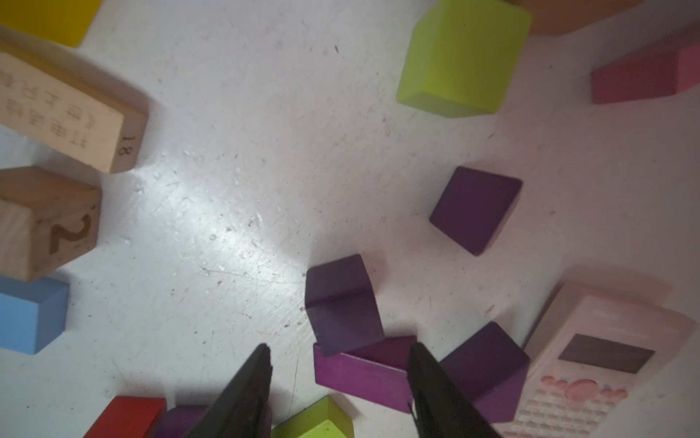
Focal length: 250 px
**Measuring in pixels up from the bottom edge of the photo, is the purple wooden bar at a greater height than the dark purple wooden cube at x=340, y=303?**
No.

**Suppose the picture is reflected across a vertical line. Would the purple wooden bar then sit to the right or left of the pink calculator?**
Right.

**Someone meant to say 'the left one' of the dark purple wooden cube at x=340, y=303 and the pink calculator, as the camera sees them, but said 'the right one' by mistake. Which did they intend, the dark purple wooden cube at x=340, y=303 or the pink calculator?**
The dark purple wooden cube.

